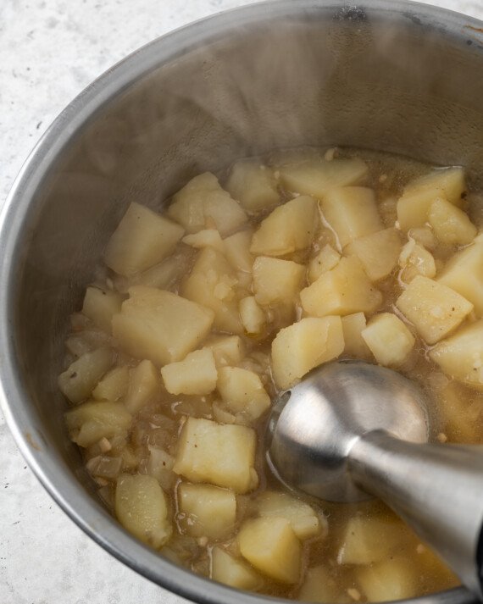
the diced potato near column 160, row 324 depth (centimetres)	42.2
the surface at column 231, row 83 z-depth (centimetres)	43.5
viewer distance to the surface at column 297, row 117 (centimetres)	46.3
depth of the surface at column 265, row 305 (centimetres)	43.8
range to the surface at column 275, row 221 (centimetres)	44.8
